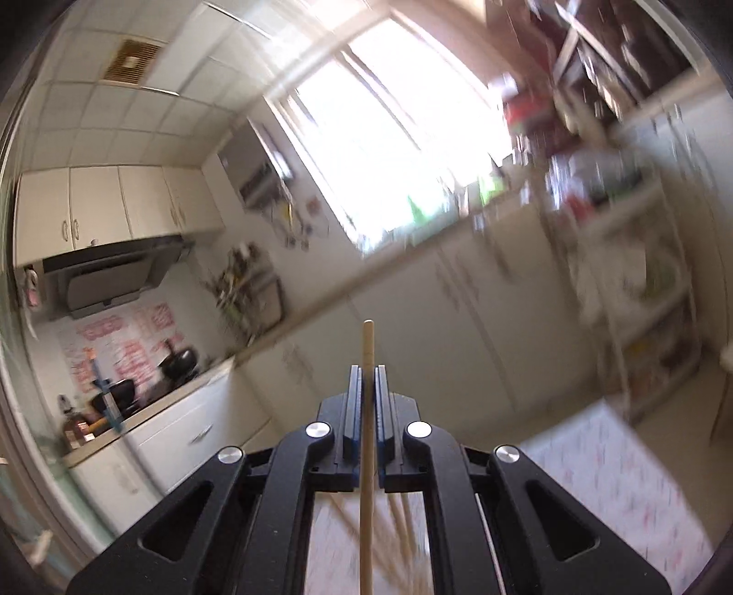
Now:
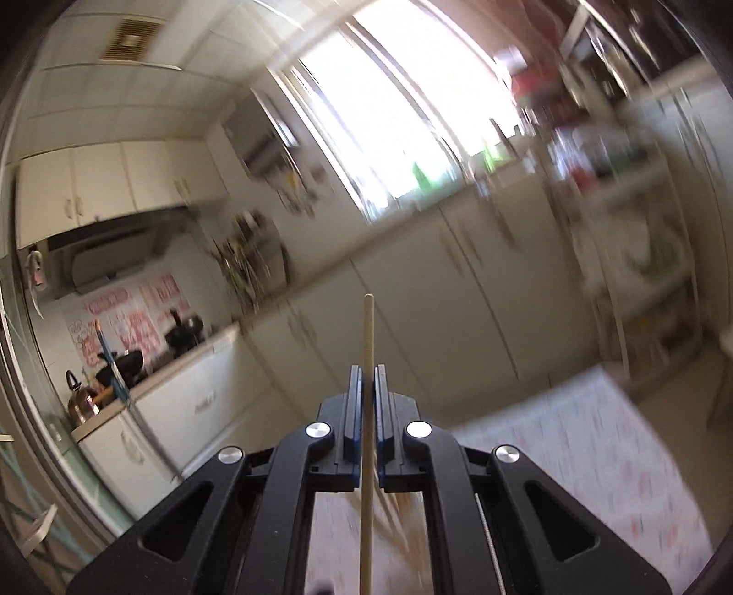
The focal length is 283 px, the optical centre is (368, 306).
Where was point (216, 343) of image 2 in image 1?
[211, 376]
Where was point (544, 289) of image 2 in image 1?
[541, 320]
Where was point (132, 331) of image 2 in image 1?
[126, 359]
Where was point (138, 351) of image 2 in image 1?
[132, 380]
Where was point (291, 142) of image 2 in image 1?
[286, 174]
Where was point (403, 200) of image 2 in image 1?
[397, 234]
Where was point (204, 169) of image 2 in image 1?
[200, 199]
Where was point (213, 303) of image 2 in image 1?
[208, 336]
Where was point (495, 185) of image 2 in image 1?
[489, 218]
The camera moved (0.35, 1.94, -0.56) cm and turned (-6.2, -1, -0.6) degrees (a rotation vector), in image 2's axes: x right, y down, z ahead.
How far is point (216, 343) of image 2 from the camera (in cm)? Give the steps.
In image 1: (211, 376)
Lens distortion: too large to triangulate
Depth ≈ 120.8 cm
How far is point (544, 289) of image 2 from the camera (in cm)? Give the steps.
In image 1: (541, 320)
Lens distortion: too large to triangulate
Depth ≈ 77.9 cm
